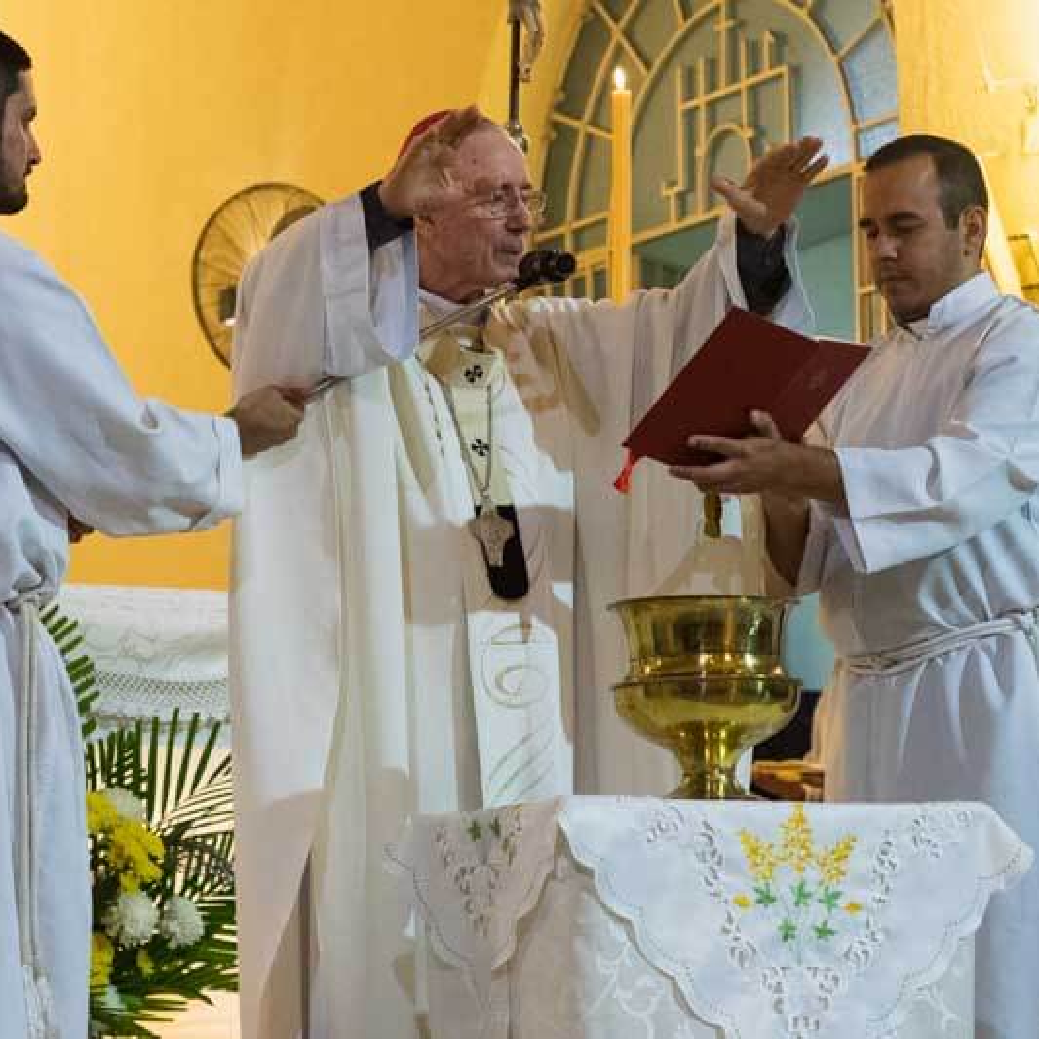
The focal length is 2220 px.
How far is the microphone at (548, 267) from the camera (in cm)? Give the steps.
Edges: (512, 281), (577, 268)
Actual span across the line of sight ≈ 11.5 cm
Span in pixels = √((577 − 512)² + (281 − 268)²) = 66 px
Distance from the camera = focal length × actual span ÷ span in pixels = 2220 × 11.5 ÷ 66 = 386.8 cm
